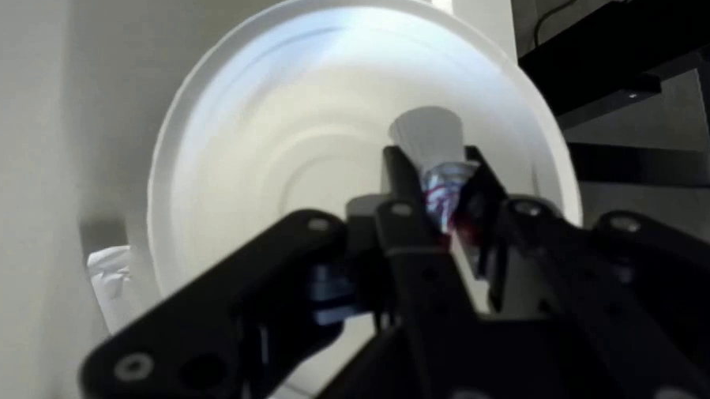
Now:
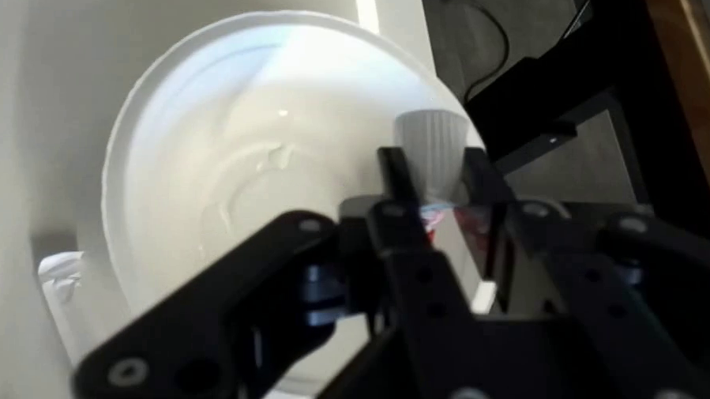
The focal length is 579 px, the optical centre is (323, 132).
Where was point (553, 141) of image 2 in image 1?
[632, 96]
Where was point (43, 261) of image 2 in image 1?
[91, 254]
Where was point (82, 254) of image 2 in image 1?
[130, 248]
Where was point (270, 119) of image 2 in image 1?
[329, 103]
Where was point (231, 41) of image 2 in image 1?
[289, 29]
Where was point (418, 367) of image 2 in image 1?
on the gripper
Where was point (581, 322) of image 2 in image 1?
on the gripper
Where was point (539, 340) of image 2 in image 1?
on the gripper
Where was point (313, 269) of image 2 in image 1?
on the gripper
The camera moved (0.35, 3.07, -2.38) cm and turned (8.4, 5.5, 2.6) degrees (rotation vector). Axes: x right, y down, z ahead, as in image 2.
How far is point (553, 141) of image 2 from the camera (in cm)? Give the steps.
Match in image 1: (632, 96)
Lens distortion: small
Corrected for the turn = (632, 96) rotated by (-8.4, -5.5, -2.6) degrees = (564, 169)
Shift in y = 169 - 141 = 28 px
Pixels from centre = 169 - 132 = 37 px
Depth = (focal length · move down - pixels from centre · move ahead) / shift = (579 · 3.07 - 37 · (-2.38)) / 28 = (1777.53 - (-88.06)) / 28 = 1865.59 / 28 = 66.6 cm
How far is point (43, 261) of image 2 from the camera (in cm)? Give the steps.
Match in image 1: (91, 254)
Lens distortion: small
Corrected for the turn = (91, 254) rotated by (-8.4, -5.5, -2.6) degrees = (19, 367)
Shift in y = 367 - 261 = 106 px
Pixels from centre = 367 - 132 = 235 px
Depth = (focal length · move down - pixels from centre · move ahead) / shift = (579 · 3.07 - 235 · (-2.38)) / 106 = (1777.53 - (-559.3)) / 106 = 2336.83 / 106 = 22.0 cm
